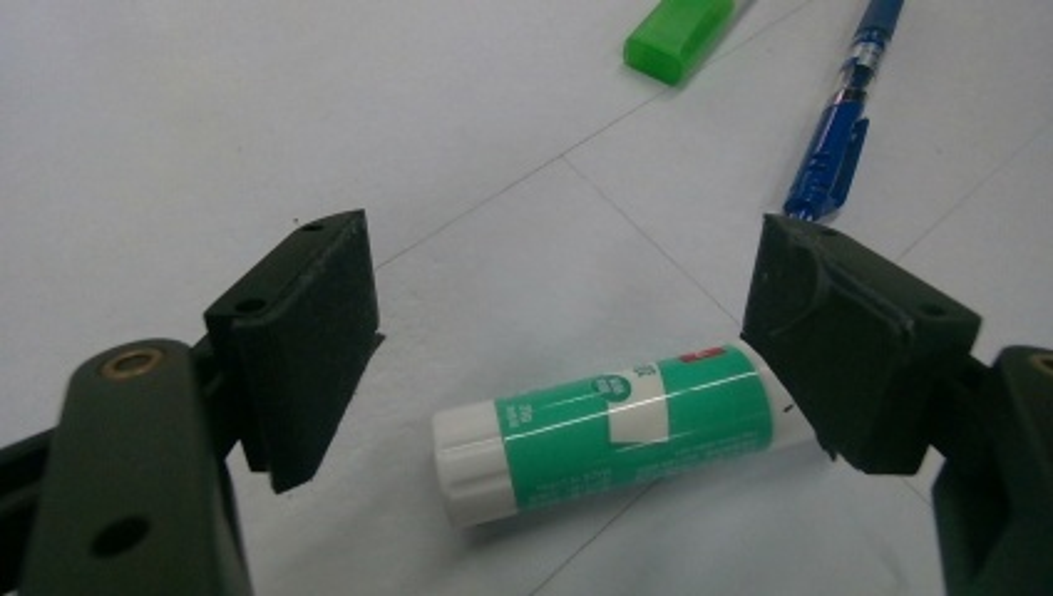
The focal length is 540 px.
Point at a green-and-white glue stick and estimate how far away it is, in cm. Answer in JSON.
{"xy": [535, 450], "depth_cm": 11.0}
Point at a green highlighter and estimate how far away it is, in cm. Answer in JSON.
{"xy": [671, 43], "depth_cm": 18.4}
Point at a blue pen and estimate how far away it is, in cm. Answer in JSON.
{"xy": [818, 197], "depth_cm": 15.8}
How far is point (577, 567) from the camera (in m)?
0.122
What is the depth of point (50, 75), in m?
0.195
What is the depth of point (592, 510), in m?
0.128
